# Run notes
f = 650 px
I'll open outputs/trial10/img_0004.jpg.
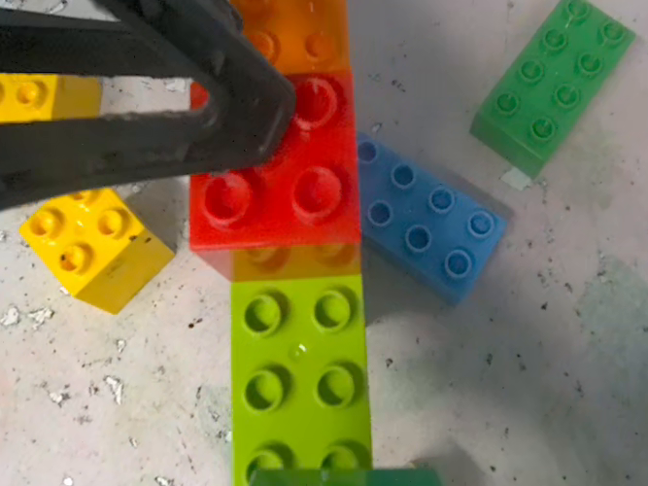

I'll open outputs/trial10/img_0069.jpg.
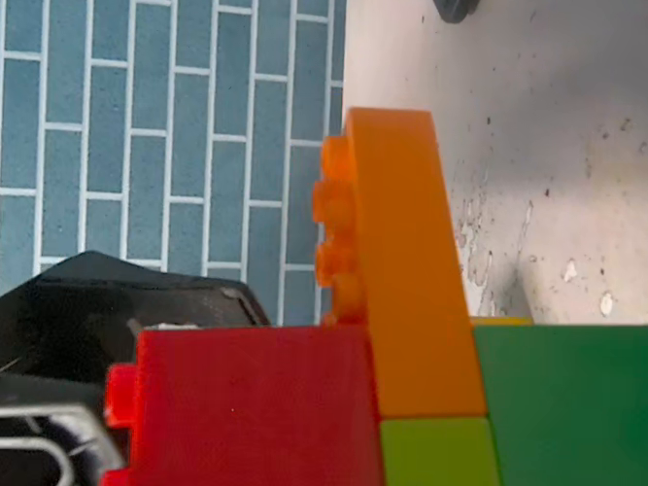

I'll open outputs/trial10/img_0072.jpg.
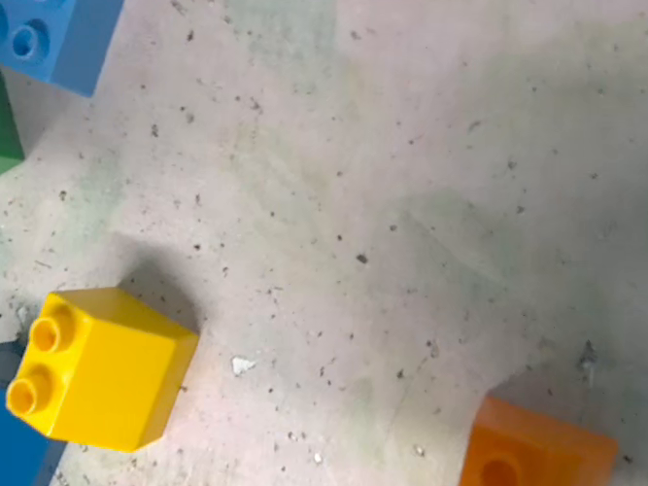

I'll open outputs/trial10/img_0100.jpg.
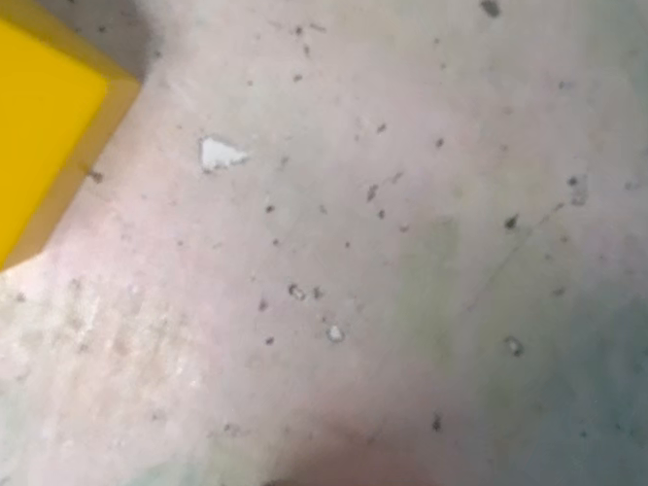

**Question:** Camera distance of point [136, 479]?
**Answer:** approximately 11.1 centimeters

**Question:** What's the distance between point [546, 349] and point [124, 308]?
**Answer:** approximately 6.6 centimeters

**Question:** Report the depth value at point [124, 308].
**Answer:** approximately 10.5 centimeters

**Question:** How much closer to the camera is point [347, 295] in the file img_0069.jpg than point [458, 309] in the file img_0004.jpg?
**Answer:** 12.6 centimeters

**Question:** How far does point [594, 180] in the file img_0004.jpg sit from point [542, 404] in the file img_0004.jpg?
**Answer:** approximately 8.6 centimeters

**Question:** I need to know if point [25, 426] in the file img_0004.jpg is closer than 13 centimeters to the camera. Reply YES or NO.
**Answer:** NO

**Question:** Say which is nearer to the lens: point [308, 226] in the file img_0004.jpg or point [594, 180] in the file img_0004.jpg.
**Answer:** point [308, 226] in the file img_0004.jpg

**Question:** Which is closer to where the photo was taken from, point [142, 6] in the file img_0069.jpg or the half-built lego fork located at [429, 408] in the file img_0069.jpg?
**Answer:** the half-built lego fork located at [429, 408] in the file img_0069.jpg

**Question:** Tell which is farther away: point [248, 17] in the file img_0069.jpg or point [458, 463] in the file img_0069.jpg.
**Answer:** point [248, 17] in the file img_0069.jpg

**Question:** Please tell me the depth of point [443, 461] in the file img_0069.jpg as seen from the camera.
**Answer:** approximately 10.6 centimeters

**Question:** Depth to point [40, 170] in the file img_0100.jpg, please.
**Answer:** approximately 8.7 centimeters

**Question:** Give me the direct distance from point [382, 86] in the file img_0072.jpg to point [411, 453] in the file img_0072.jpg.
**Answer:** approximately 9.0 centimeters

